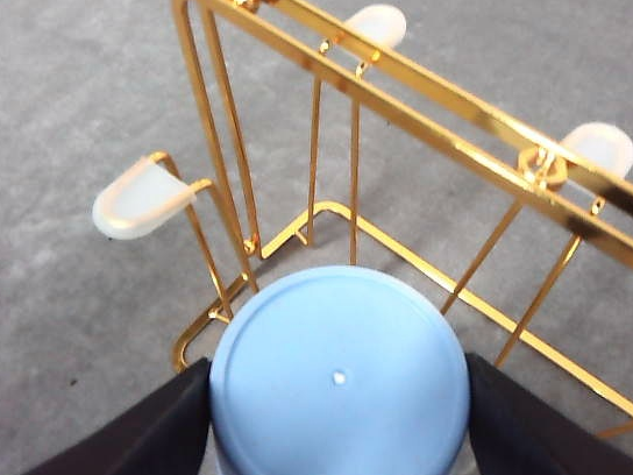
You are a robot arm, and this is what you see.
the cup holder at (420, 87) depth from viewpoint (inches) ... 4.9
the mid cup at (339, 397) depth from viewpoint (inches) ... 4.3
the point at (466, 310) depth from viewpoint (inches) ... 10.9
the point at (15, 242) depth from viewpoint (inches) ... 12.2
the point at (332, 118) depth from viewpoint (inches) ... 13.9
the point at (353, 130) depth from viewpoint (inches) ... 7.6
